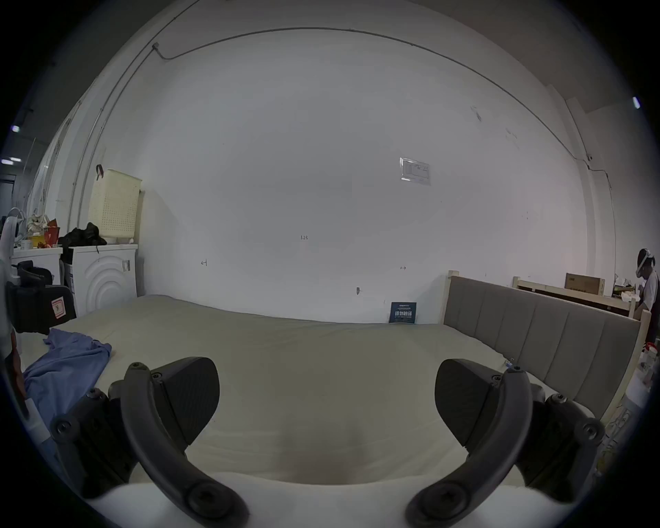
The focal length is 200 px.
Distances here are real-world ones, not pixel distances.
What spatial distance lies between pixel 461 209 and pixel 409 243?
0.514m

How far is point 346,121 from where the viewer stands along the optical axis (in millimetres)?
1060

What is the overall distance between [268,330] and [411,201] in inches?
43.74

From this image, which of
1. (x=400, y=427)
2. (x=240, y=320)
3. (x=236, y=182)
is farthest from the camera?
(x=236, y=182)

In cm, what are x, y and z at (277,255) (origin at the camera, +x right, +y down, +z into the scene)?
(-30.8, -5.0, 110.7)

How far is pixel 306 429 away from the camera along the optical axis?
33.2 cm

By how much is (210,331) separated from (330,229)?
0.829 metres

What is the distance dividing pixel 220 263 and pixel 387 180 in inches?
45.64

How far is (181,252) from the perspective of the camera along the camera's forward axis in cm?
107.2

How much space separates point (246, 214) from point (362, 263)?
756mm

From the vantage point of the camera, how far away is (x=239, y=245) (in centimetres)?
109.1

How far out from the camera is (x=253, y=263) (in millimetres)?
1102

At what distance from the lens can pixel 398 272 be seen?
115.6 cm

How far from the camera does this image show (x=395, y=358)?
2.248 feet

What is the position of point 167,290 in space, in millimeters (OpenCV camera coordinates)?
(-1167, 190, 1079)

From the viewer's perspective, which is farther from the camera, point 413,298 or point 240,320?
point 413,298

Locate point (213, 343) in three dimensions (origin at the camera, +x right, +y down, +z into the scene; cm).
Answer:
(-46.4, 31.2, 64.5)

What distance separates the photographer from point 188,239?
3.510 ft

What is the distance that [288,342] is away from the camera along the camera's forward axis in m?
0.772

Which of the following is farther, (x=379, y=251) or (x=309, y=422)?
(x=379, y=251)

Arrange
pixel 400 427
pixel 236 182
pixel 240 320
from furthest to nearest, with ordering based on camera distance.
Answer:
pixel 236 182 → pixel 240 320 → pixel 400 427

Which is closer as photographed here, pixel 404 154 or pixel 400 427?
pixel 400 427

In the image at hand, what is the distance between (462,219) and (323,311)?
115.1cm
